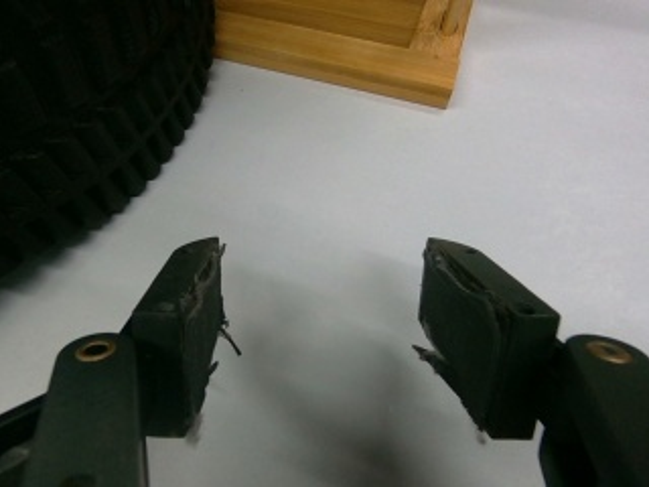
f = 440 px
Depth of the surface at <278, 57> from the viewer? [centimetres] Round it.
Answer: 18 centimetres
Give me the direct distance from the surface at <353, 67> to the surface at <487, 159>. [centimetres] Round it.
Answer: 6 centimetres
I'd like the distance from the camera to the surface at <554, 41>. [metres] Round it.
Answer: 0.21 metres
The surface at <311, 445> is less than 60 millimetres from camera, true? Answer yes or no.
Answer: no
